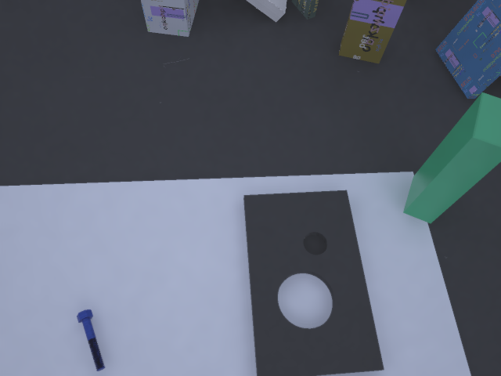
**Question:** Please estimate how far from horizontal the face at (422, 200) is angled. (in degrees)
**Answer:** ~90°.

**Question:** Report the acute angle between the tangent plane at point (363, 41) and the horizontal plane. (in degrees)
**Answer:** ~90°.

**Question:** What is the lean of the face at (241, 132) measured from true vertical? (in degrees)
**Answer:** ~90°.

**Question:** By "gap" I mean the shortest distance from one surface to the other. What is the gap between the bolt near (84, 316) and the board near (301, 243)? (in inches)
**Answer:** ~4.1 inches.

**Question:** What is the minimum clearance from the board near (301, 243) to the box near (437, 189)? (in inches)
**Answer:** ~1.9 inches.

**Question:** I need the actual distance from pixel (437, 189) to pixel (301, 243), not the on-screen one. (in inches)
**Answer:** ~4.4 inches.

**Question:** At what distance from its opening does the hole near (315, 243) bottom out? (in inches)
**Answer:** ~0.3 inches.

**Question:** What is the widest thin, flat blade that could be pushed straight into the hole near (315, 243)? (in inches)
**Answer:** ~0.8 inches.

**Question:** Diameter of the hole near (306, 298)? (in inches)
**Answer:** ~1.7 inches.

